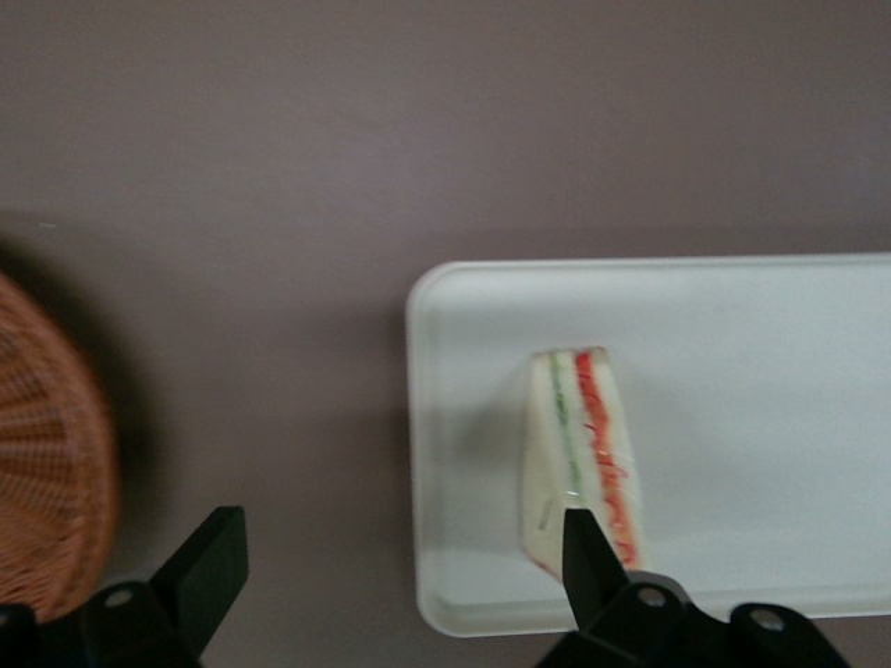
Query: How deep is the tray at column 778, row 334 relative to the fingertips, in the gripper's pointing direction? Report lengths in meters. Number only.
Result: 0.204
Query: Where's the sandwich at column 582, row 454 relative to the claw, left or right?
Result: right
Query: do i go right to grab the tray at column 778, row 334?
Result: Yes.
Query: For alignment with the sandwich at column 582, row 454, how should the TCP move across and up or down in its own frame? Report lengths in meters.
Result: right by 0.090 and down by 0.037
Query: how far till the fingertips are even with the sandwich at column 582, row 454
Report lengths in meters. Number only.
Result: 0.143
